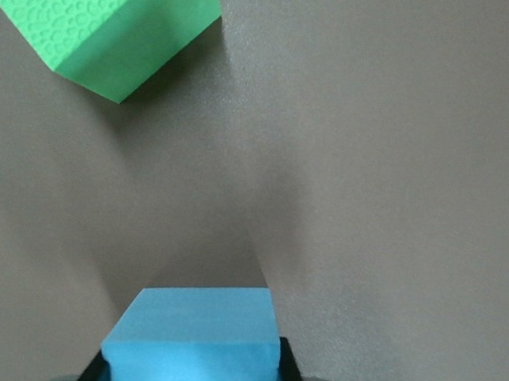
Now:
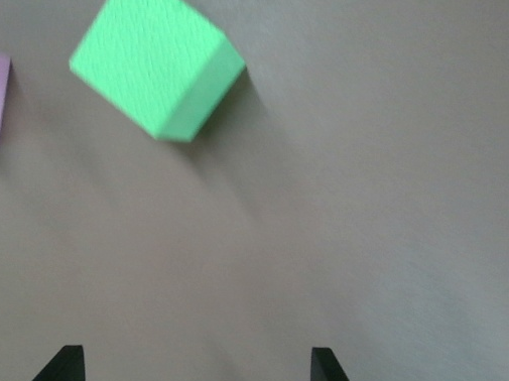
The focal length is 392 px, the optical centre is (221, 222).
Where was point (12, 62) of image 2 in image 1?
out of view
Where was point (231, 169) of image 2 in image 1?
[169, 157]
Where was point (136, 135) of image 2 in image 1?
[40, 76]
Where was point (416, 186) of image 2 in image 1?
[408, 235]
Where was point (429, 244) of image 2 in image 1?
[407, 312]
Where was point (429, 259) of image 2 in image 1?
[403, 332]
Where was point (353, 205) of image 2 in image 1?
[323, 242]
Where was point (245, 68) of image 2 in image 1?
[219, 18]
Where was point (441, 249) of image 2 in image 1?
[421, 322]
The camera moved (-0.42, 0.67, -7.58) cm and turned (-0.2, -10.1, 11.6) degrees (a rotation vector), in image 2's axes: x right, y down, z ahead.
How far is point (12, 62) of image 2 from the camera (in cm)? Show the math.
Match in image 1: out of view, so can't triangulate
Depth by eye ≈ 27.3 cm
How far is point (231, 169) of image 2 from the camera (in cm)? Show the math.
Match in image 1: (169, 157)
Lens distortion: small
With the camera's turn undone = (169, 157) rotated by (0.2, 10.1, -11.6) degrees = (226, 161)
Shift in y = 161 - 169 = -8 px, too small to triangulate
Depth by eye ≈ 25.5 cm
